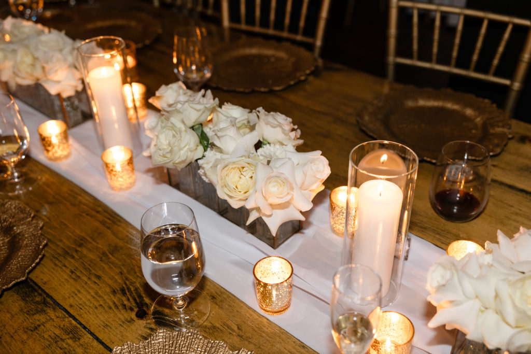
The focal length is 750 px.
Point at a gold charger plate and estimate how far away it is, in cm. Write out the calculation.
Location: (435, 120)
Endpoints: (357, 114), (510, 126)
Size in the image = √((510 - 357)² + (126 - 114)²) = 153 px
True size ≈ 33.1 cm
Depth = focal length × true size / size in the image = 750 × 33.1 / 153 = 162.3 cm
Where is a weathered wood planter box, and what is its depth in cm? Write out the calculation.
Location: (224, 208)
Endpoints: (168, 171), (287, 239)
Size in the image = √((287 - 168)² + (239 - 171)²) = 137 px
True size ≈ 25.3 cm
Depth = focal length × true size / size in the image = 750 × 25.3 / 137 = 138.5 cm
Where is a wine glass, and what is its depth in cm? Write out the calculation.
Location: (174, 265)
Endpoints: (164, 203), (183, 329)
Size in the image = √((183 - 164)² + (329 - 203)²) = 127 px
True size ≈ 19.7 cm
Depth = focal length × true size / size in the image = 750 × 19.7 / 127 = 116.3 cm
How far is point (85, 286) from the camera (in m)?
1.274
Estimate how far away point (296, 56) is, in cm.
191.1
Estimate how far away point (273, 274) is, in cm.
122.5
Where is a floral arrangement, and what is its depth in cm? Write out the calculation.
Location: (238, 152)
Endpoints: (150, 101), (314, 195)
Size in the image = √((314 - 150)² + (195 - 101)²) = 189 px
True size ≈ 31.4 cm
Depth = focal length × true size / size in the image = 750 × 31.4 / 189 = 124.6 cm
